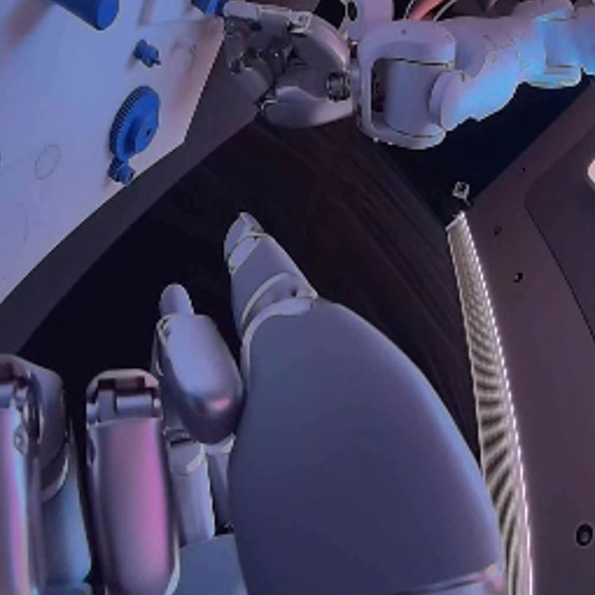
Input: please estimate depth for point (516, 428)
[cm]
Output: 122 centimeters
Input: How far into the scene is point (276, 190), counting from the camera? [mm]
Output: 1252 millimeters
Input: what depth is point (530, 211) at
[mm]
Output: 1936 millimeters
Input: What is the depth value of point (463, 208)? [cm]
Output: 261 centimeters
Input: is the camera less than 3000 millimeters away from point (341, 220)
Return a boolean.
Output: true
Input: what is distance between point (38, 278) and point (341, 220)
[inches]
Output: 54 inches
